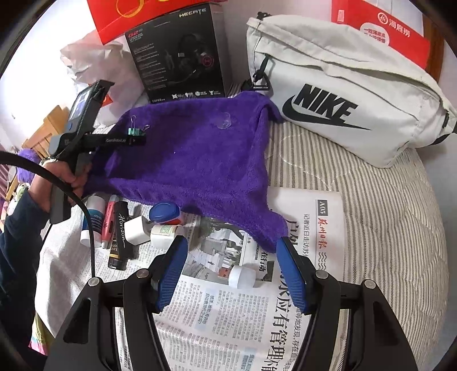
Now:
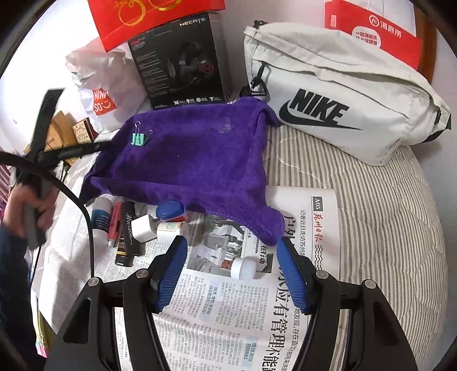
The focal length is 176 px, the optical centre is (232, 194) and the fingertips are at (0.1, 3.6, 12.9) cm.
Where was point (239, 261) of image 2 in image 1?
[238, 269]
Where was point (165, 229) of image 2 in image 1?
[159, 232]
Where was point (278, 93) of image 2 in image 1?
[281, 87]
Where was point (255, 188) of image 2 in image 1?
[257, 190]
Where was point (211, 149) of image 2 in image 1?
[210, 147]
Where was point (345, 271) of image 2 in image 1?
[348, 279]
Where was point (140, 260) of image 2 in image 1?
[134, 264]
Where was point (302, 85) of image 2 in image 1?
[308, 80]
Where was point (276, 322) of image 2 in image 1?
[275, 334]
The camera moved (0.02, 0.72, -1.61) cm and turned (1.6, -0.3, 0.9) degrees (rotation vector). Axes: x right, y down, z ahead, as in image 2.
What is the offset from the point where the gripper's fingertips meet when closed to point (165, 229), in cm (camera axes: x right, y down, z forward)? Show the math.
Match in image 1: (159, 232)
Lens distortion: small
With the camera's turn undone = (159, 232) rotated by (-1.6, 0.3, -0.9) degrees = (160, 238)
Shift in y = 238 - 229 = 9 px, too small to triangulate
Depth ≈ 18.9 cm
Right of the camera ≈ -7.6 cm
Down from the camera ≈ 4.0 cm
From the fingertips = (right, down, depth) - fingertips = (-7.6, 4.0, 18.9) - (0.1, 3.6, 12.9) = (-7.7, 0.4, 6.0) cm
Would closing now pinch that exact spot? no
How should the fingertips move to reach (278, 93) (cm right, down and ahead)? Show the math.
Match in image 1: (281, 87)
Lens distortion: too large to triangulate
Depth ≈ 24.8 cm
Right of the camera ≈ 7.5 cm
Down from the camera ≈ -16.6 cm
From the fingertips = (right, down, depth) - fingertips = (7.5, -16.6, 24.8) - (0.1, 3.6, 12.9) = (7.4, -20.2, 11.9) cm
Would closing now pinch that exact spot? no
